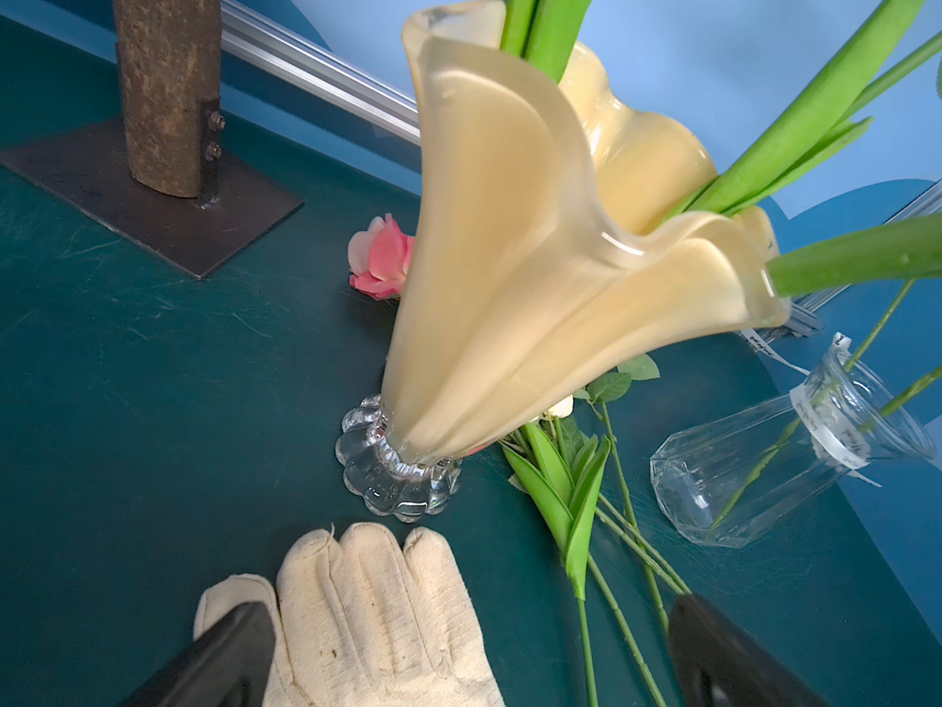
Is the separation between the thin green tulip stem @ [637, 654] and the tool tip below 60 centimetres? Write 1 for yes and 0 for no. 1
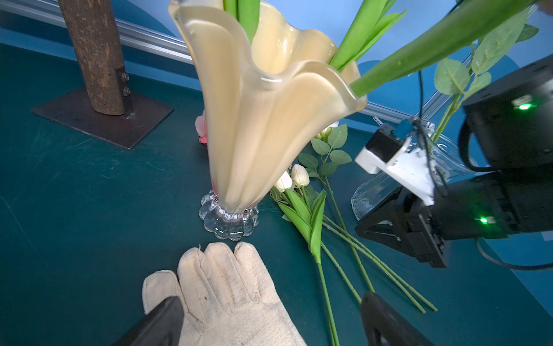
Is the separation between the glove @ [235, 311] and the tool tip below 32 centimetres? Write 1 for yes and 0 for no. 1
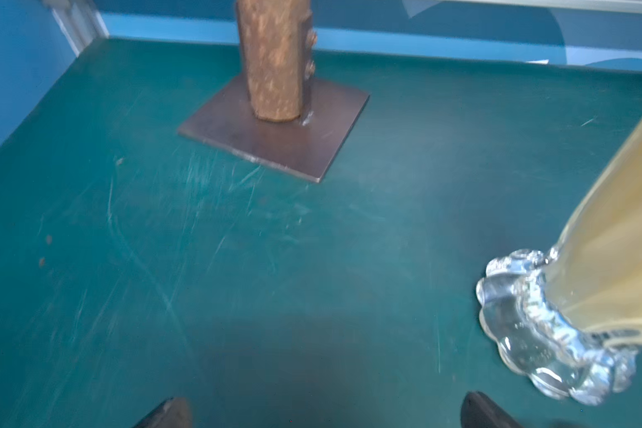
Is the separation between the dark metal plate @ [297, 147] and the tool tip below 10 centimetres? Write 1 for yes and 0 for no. 0
